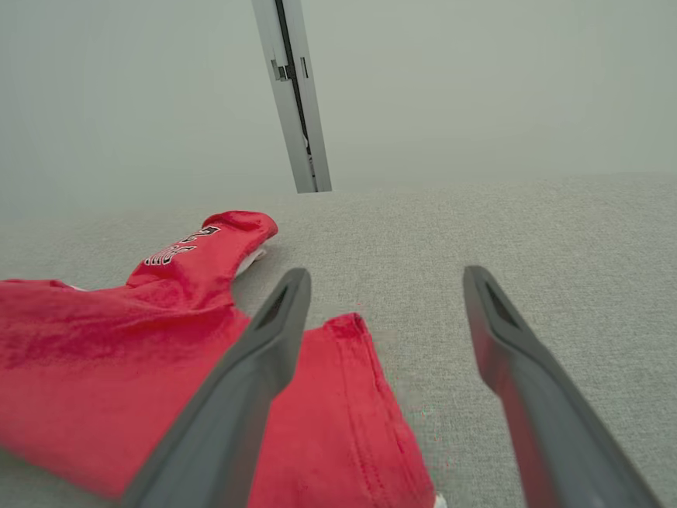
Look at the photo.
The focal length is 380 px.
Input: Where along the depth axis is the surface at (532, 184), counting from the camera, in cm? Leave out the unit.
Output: 43.2
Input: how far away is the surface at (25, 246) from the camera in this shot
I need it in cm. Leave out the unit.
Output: 47.3
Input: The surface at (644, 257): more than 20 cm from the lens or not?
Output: yes
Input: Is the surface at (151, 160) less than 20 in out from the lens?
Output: no
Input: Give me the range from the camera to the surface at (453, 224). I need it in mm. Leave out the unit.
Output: 362
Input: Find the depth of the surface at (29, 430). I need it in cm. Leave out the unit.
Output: 18.2
